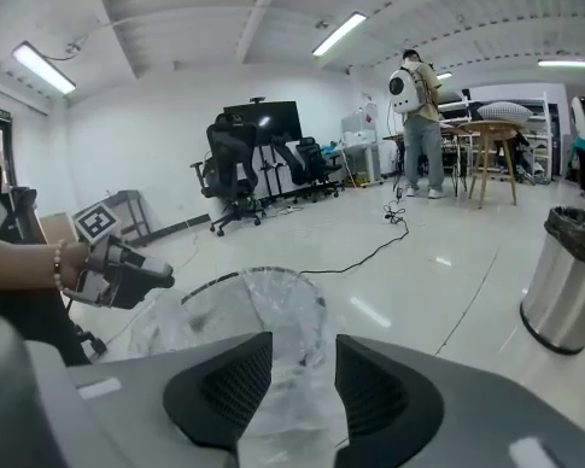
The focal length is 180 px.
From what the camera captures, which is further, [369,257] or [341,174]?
[341,174]

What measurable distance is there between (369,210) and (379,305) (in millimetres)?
1220

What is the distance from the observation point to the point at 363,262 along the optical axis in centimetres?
75.2

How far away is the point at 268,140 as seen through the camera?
2.88 metres

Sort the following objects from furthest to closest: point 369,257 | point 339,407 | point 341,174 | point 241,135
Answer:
point 341,174 > point 241,135 > point 369,257 > point 339,407

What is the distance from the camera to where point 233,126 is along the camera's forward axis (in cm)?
152.3

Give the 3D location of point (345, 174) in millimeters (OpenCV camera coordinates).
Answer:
(1117, -1290, 3728)

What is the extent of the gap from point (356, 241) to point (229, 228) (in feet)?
4.95

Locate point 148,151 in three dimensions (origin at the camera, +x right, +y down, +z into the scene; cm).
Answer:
(-237.0, -140.0, 249.3)

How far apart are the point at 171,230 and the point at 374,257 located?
10.596ft

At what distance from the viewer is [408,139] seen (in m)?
1.68

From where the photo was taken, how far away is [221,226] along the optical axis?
1.80 metres

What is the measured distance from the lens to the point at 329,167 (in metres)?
2.89

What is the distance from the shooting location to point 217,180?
168.9 centimetres

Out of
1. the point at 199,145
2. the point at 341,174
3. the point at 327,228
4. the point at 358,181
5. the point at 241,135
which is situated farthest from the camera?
the point at 341,174

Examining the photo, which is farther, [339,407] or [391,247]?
[391,247]

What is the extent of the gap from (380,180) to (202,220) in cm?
352.2

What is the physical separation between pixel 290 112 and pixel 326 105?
1.21 m

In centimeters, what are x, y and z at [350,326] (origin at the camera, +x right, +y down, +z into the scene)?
(15.9, 25.4, 44.8)

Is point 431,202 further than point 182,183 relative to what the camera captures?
No

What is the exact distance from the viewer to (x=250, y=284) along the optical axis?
0.27m

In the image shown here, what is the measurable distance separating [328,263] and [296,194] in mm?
2686

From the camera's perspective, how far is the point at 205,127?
2.78 metres
